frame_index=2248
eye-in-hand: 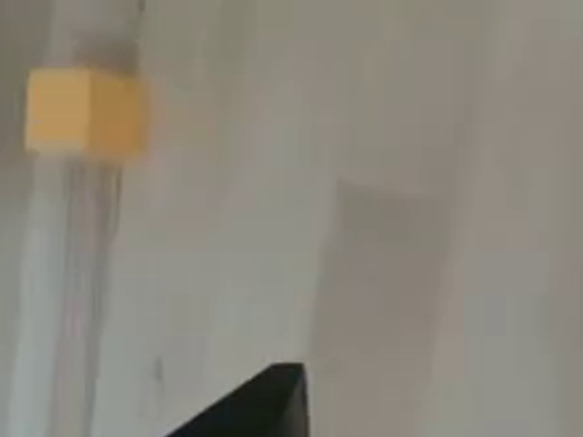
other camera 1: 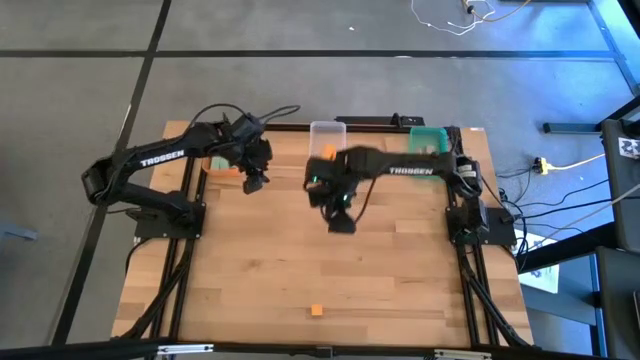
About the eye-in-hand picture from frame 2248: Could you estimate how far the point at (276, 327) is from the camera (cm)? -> 32.1
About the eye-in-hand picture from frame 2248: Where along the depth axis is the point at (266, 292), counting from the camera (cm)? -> 32.3
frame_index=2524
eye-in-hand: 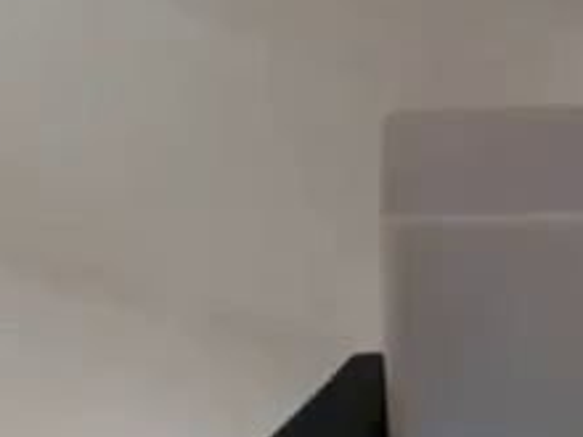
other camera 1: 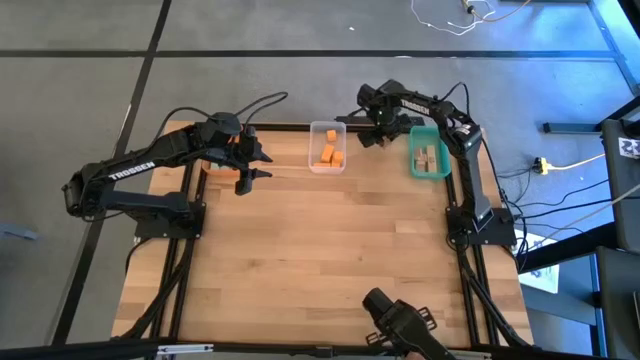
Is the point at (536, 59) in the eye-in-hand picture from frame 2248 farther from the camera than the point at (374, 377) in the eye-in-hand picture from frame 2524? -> Yes
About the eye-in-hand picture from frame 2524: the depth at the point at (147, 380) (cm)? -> 15.0
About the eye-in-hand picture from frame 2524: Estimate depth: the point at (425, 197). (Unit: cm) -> 7.3
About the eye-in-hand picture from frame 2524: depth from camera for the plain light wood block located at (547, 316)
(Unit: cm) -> 7.0
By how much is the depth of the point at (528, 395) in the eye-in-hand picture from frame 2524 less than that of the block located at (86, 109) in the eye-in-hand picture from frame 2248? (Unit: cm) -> 25.8
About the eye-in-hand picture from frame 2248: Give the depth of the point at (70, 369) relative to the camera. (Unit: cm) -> 37.6
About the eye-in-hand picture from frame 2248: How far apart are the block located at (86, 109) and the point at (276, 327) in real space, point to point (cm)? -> 10.6
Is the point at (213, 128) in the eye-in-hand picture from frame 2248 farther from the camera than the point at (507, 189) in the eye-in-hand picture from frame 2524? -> Yes
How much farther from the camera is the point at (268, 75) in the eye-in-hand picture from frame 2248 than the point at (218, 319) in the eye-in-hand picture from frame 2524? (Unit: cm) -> 17.7
